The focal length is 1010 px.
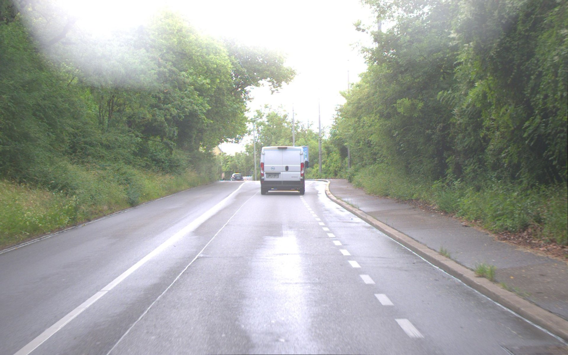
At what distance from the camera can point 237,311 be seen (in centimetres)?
1021

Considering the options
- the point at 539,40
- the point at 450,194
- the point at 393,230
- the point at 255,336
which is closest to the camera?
the point at 255,336

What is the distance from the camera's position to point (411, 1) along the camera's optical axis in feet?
89.9

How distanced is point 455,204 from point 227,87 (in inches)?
2128

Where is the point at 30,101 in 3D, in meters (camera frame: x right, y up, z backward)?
(-6.92, 2.00, -27.91)

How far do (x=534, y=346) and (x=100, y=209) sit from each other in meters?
22.9

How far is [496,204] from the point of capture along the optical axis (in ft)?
68.3

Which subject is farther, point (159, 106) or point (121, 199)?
point (159, 106)

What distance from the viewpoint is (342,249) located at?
57.9 feet

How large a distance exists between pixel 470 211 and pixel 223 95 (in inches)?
2213

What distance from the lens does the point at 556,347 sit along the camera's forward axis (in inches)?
323

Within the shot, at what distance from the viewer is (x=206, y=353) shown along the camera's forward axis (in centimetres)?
796

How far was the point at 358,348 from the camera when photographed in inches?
319

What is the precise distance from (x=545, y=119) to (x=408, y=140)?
1965 centimetres

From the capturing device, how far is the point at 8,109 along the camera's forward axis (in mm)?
25736

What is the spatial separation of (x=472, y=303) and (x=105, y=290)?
4.35 meters

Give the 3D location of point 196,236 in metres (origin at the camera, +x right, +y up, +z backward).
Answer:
(-1.71, -1.25, -20.23)

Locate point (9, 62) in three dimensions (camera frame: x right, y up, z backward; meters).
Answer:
(-7.35, 2.98, -27.36)

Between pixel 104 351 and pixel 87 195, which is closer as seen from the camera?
pixel 104 351

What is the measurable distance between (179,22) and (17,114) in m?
30.3

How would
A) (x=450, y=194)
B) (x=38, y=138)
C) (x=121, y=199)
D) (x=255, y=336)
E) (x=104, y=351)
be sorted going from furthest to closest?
(x=121, y=199) > (x=38, y=138) > (x=450, y=194) > (x=255, y=336) > (x=104, y=351)

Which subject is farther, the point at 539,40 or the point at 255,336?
the point at 539,40

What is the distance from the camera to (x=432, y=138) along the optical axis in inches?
1235
